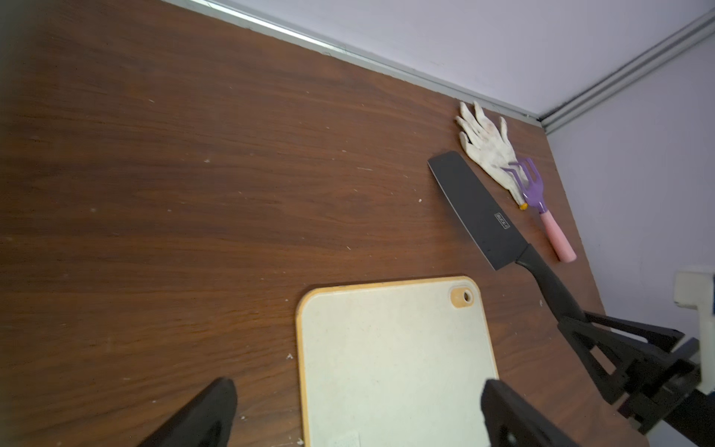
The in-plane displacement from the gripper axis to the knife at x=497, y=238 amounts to 19.0 cm right and 6.4 cm down.
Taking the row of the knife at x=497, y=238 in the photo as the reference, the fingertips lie below it.
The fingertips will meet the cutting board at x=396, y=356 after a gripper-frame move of 4.1 cm right, 14.0 cm down and 12.7 cm forward.
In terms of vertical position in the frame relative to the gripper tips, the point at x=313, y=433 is further down.
